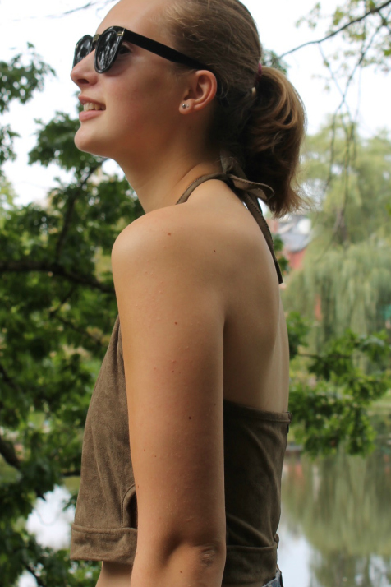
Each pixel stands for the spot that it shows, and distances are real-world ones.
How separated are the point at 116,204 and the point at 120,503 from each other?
2.51m

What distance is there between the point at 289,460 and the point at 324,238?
8.30 ft

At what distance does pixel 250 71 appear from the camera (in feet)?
2.40

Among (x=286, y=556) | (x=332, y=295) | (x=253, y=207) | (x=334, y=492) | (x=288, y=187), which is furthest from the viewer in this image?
(x=332, y=295)

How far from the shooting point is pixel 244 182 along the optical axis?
0.64 metres

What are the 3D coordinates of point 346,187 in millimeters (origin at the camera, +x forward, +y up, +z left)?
(2215, 330, -467)

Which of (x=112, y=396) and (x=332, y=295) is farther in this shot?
(x=332, y=295)

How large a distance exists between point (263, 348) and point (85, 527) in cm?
21

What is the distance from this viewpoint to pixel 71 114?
2808 millimetres

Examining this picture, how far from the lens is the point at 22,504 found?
9.19ft

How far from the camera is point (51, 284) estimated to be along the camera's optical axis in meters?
3.18

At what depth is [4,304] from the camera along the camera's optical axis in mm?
3201

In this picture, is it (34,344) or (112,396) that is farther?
(34,344)

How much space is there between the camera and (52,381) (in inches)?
129

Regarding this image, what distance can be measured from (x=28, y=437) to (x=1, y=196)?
3311 millimetres

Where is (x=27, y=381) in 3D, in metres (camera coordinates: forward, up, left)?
(3.26, -0.40, 0.76)

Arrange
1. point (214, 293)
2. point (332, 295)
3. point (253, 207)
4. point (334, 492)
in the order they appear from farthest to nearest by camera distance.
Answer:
point (332, 295) > point (334, 492) > point (253, 207) > point (214, 293)

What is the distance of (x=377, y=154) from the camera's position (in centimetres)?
945

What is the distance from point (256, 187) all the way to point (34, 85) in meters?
2.42

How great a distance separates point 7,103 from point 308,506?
14.4 ft

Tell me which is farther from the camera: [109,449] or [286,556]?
[286,556]

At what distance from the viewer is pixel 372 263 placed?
346 inches

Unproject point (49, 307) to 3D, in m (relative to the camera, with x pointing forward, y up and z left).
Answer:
(3.25, -0.06, 0.66)
